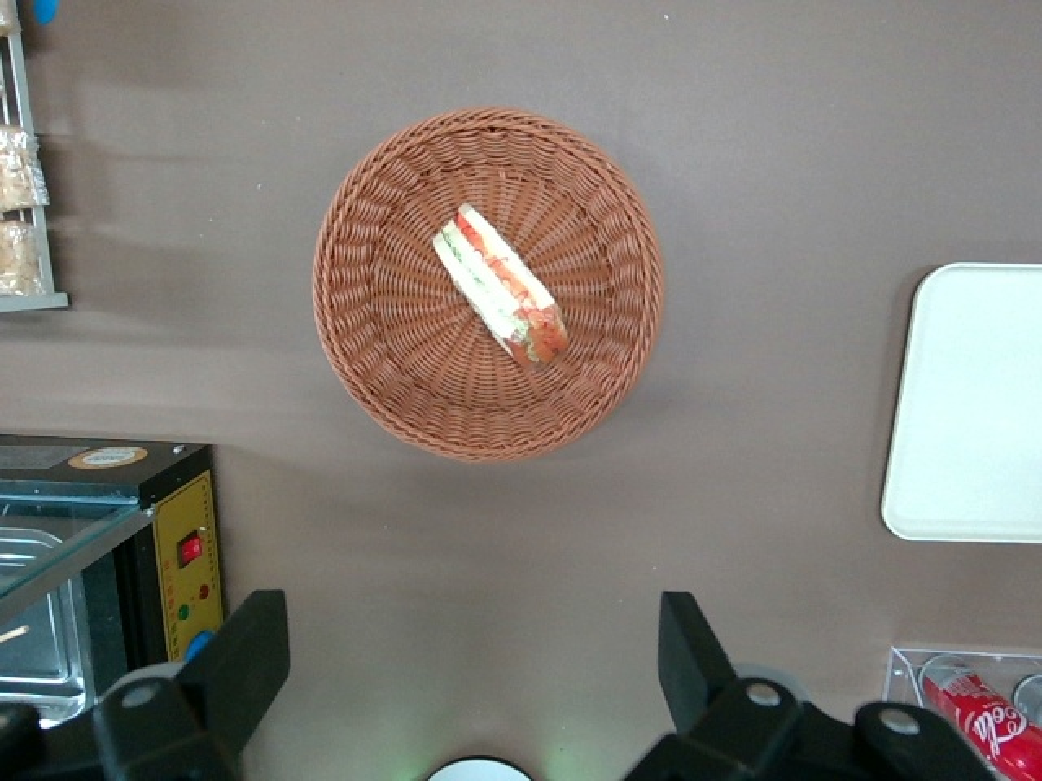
Which side edge of the image, left or right, would the black control box seen at (165, 539) reach if pushed sideways along the longest route out?
Answer:
right
Which side of the image centre is crowded by the cream tray seen at (977, 409), right or left?
Answer:
right
